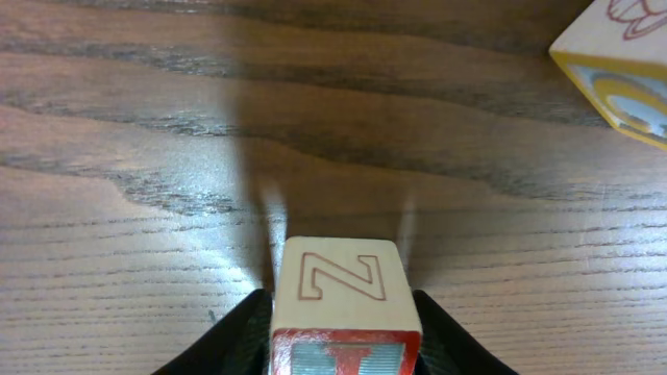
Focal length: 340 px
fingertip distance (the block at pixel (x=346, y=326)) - 1.1 inches
